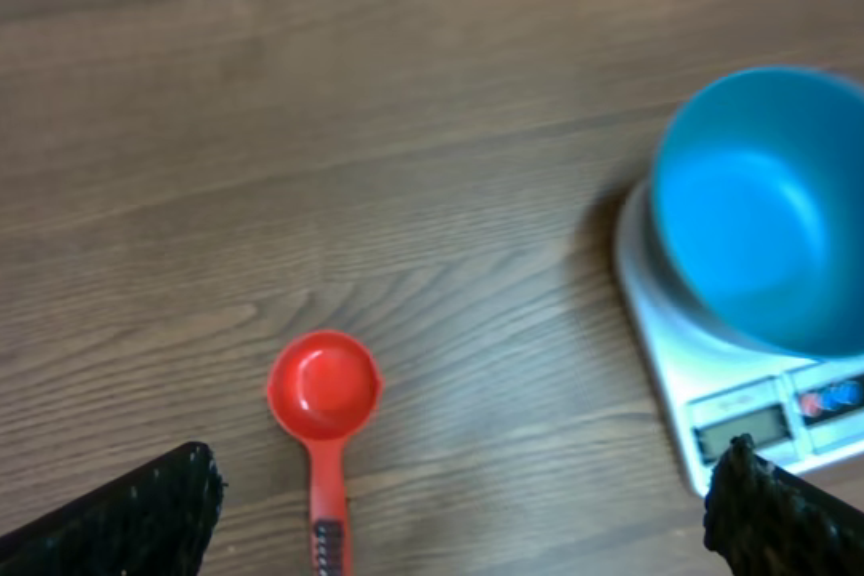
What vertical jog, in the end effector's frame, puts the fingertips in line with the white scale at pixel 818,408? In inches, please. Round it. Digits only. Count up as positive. -6
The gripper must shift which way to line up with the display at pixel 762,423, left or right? right
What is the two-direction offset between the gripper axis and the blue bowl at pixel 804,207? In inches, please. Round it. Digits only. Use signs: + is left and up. [-9, -1]
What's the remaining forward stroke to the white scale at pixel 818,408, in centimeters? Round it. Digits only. 19
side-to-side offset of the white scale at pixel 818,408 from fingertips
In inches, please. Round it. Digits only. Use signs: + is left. -9
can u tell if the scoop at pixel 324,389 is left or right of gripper left
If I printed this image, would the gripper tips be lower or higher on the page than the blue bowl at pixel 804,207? lower
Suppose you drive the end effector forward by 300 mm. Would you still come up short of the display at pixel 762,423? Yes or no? no
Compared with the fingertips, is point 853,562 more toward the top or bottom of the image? bottom
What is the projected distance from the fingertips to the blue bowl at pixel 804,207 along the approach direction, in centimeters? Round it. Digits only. 26
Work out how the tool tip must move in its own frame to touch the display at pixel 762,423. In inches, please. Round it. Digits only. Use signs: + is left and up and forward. [-7, -6, 7]
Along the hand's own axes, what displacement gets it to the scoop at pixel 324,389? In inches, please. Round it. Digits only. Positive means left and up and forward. [4, -5, 7]
